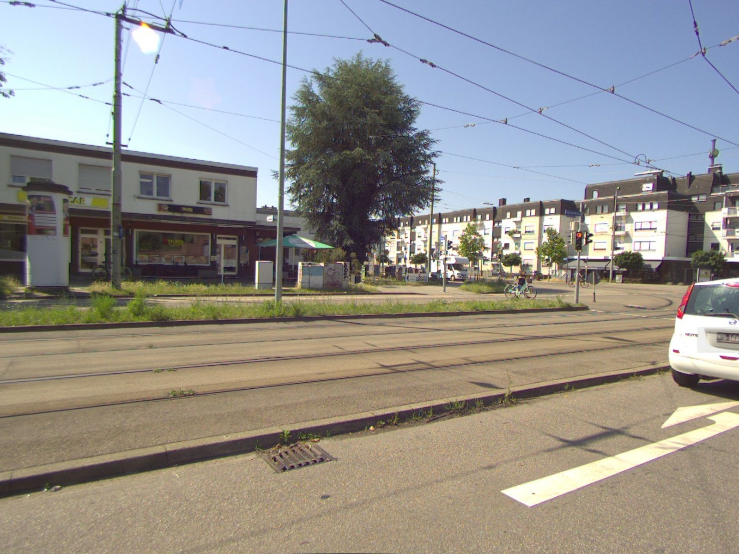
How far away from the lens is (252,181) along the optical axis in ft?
92.9

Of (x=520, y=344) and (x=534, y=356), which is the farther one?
(x=520, y=344)

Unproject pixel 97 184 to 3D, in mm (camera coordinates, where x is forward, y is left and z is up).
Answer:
(23754, 14611, 4775)

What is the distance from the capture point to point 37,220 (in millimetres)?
16763

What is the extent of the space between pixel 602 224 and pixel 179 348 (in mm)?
76238

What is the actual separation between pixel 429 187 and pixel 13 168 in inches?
1262

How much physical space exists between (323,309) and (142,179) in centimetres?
2460

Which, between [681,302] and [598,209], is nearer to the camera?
[681,302]

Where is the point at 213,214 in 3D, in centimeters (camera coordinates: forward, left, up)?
(2710, 948, 364)

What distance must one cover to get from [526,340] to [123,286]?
1638cm

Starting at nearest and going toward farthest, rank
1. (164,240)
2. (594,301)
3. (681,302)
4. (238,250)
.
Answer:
(681,302)
(594,301)
(164,240)
(238,250)

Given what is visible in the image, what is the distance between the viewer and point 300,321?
11.1 m

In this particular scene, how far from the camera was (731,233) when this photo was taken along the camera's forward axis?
62.9 meters

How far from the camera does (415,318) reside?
12.4 metres

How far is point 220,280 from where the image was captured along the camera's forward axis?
24.5 meters

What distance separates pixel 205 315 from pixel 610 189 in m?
78.2

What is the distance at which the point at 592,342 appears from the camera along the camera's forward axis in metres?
9.83

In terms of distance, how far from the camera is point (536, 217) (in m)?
78.0

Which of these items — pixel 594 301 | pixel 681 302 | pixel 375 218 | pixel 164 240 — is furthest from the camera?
pixel 375 218

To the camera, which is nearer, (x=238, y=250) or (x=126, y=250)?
(x=126, y=250)

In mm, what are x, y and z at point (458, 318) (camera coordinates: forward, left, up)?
(12880, -2487, -1124)

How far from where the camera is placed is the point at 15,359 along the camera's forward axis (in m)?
6.07

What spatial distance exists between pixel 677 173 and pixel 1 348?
274 feet
